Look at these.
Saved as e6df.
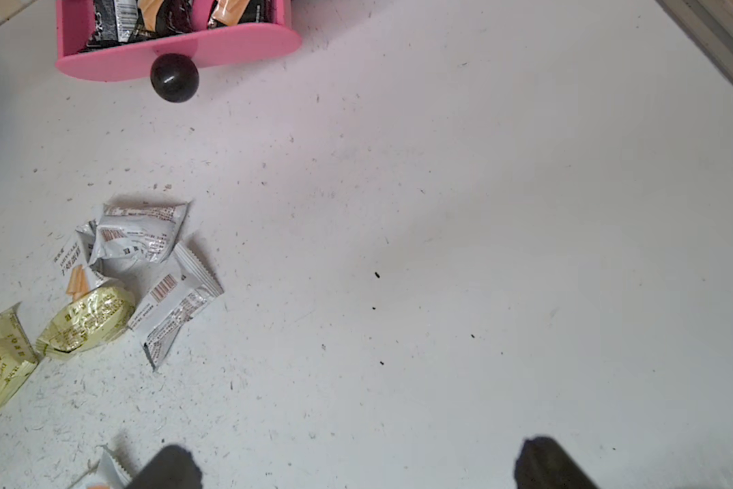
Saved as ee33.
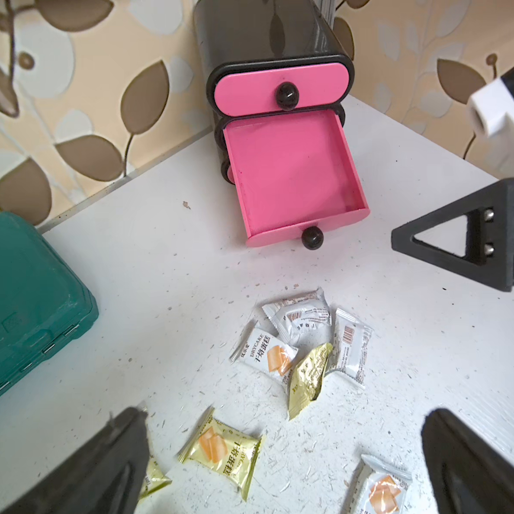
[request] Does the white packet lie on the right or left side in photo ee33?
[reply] Right
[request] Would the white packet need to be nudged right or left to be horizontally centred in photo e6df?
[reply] Right
